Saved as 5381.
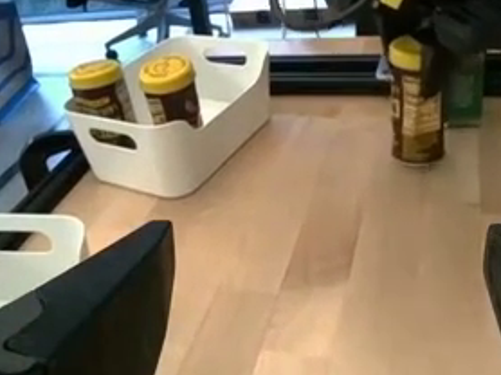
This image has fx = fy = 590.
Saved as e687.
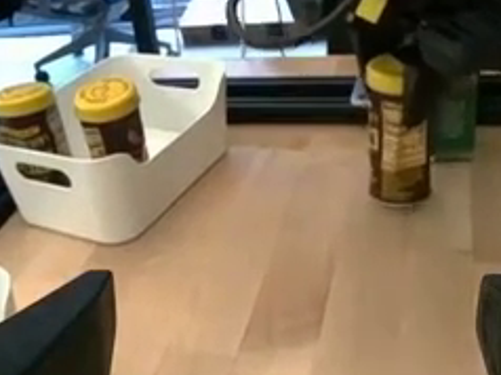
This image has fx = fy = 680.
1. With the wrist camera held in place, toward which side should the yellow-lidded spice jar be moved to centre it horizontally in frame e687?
right
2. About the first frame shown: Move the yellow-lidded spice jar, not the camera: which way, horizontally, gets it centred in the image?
right
